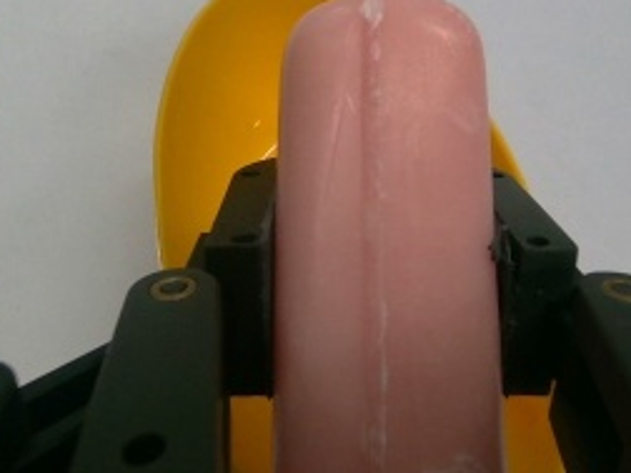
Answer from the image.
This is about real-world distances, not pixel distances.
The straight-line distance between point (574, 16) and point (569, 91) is 3.1 cm.
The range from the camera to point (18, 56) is 17.0 cm.
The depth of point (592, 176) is 16.9 cm.
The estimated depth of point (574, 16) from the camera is 18.5 cm.
